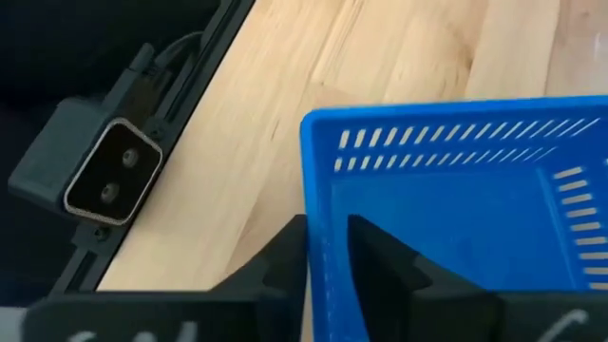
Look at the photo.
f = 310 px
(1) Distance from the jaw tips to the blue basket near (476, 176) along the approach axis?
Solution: About 2.3 inches.
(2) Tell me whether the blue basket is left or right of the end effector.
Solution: Right.
